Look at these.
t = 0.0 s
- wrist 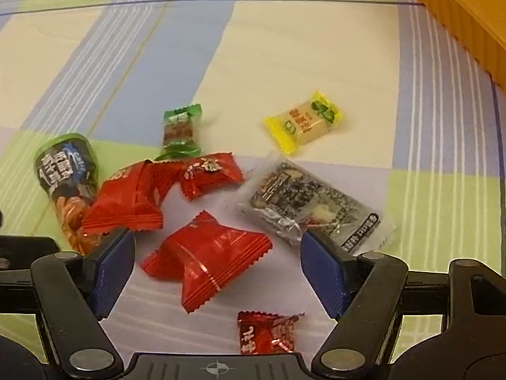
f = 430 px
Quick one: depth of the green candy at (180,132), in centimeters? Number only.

28

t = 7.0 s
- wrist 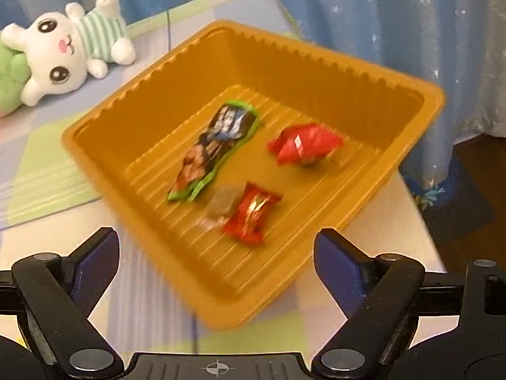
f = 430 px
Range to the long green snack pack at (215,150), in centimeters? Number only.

38

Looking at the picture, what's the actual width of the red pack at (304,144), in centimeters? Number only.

3

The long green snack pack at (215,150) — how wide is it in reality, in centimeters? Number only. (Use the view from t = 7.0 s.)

3

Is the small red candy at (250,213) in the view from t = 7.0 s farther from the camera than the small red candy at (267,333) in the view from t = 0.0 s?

Yes.

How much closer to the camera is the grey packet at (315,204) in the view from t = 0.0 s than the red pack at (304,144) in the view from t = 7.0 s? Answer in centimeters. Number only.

10

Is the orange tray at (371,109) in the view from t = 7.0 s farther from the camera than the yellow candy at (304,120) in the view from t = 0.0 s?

Yes.

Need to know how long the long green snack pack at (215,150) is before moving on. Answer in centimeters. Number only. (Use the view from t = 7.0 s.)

11

